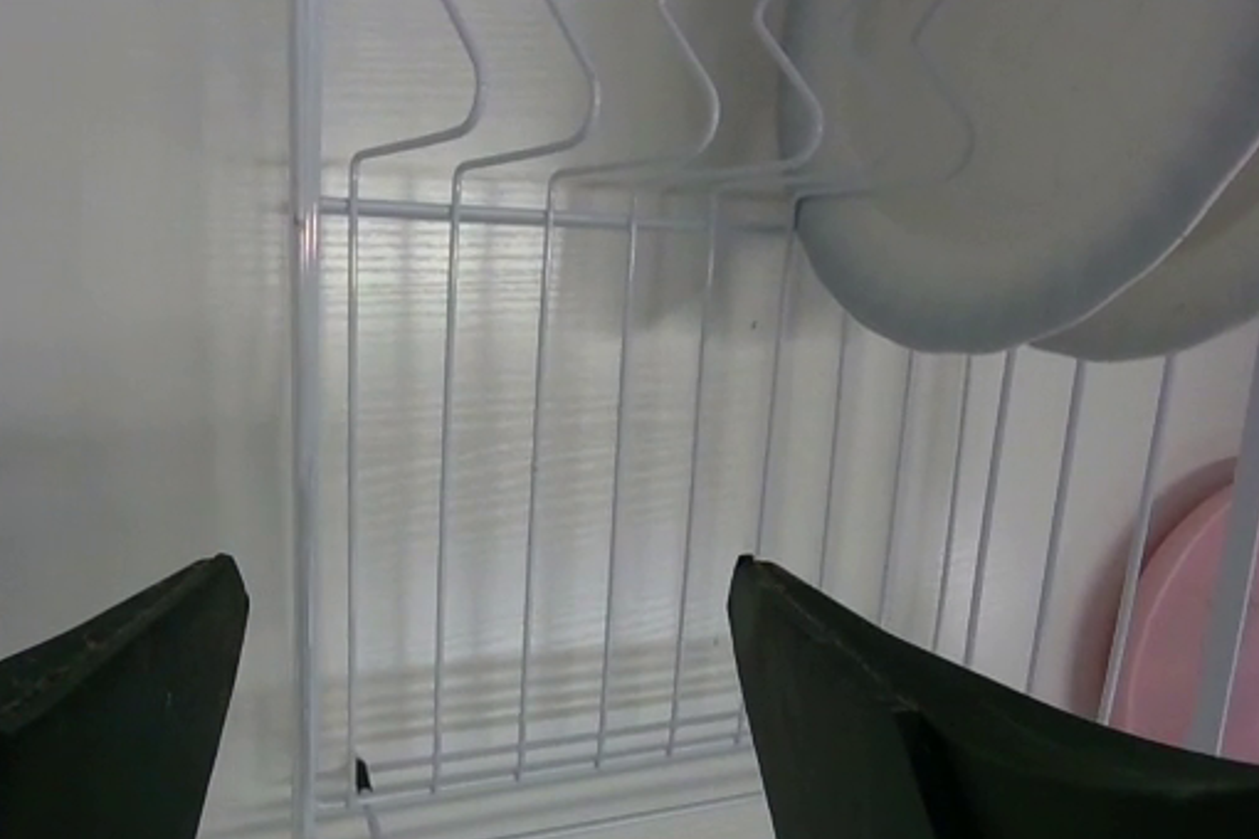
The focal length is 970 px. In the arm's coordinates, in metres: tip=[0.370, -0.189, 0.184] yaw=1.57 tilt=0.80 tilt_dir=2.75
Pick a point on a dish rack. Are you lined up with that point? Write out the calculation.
Dish rack: pixel (578, 383)
Spot straight below the gripper: (301, 445)
Offset right in the picture ≈ 0.097 m
Offset up in the picture ≈ 0.016 m
Picture right, in the arm's axes = (cos(yaw), sin(yaw)) = (cos(1.57), sin(1.57)) = (0.001, 1.000)
Picture up, in the arm's axes = (-sin(yaw), cos(yaw)) = (-1.000, 0.001)
Move = offset right × picture right + offset up × picture up = 0.097 × (0.001, 1.000) + 0.016 × (-1.000, 0.001) = (-0.016, 0.097) m
Goal = tip + move = (0.370, -0.189) + (-0.016, 0.097) = (0.354, -0.092) m
Distance to move = √((-0.016)² + 0.097²) = 0.098 m
Lined up (within 0.02 m)? 0.098 ≥ 0.02, so no
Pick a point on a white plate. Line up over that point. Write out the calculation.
White plate: pixel (1117, 38)
Spot straight below the gripper: (301, 445)
Offset right in the picture ≈ 0.161 m
Offset up in the picture ≈ 0.101 m
Picture right, in the arm's axes = (cos(yaw), sin(yaw)) = (cos(1.57), sin(1.57)) = (0.001, 1.000)
Picture up, in the arm's axes = (-sin(yaw), cos(yaw)) = (-1.000, 0.001)
Move = offset right × picture right + offset up × picture up = 0.161 × (0.001, 1.000) + 0.101 × (-1.000, 0.001) = (-0.101, 0.161) m
Goal = tip + move = (0.370, -0.189) + (-0.101, 0.161) = (0.269, -0.028) m
Distance to move = √((-0.101)² + 0.161²) = 0.190 m
Lined up before moving (within 0.02 m)? 0.190 ≥ 0.02, so no
